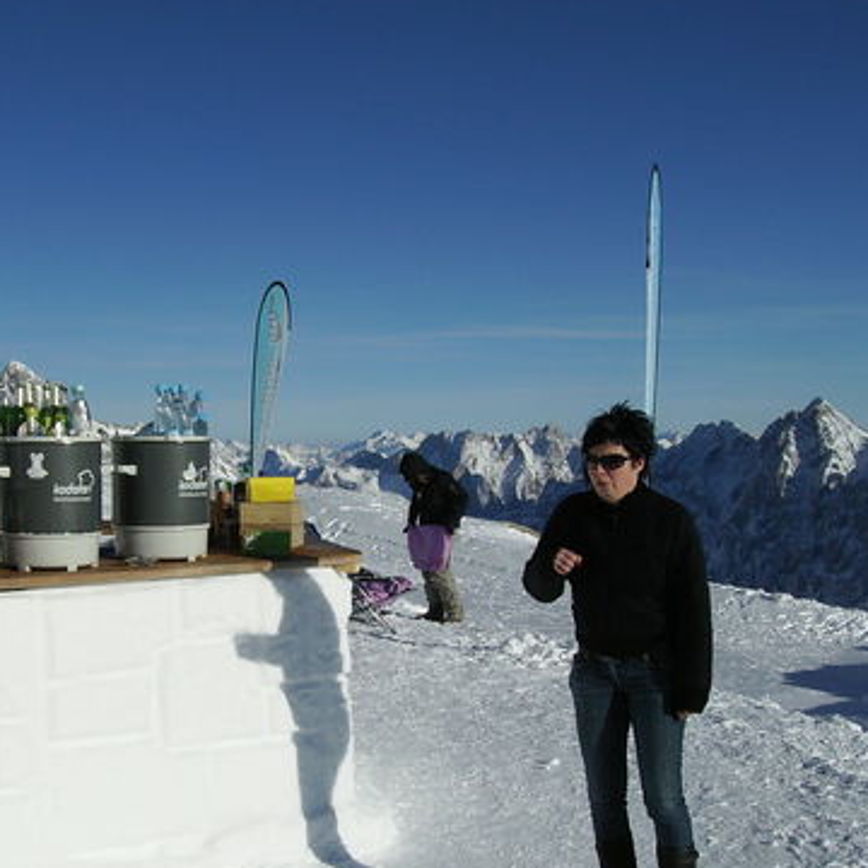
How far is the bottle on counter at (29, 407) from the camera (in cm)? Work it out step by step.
Endpoints: (32, 385), (28, 436)
Actual size ≈ 17.5 cm
Size in pixels = √((32 - 28)² + (436 - 385)²) = 51 px
Focal length ≈ 1020 px
Distance from the camera = focal length × actual size / size in pixels = 1020 × 17.5 / 51 = 350.0 cm
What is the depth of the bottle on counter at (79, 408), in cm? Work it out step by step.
Endpoints: (78, 386), (82, 437)
Actual size ≈ 18.5 cm
Size in pixels = √((82 - 78)² + (437 - 386)²) = 51 px
Distance from the camera = focal length × actual size / size in pixels = 1020 × 18.5 / 51 = 370.0 cm
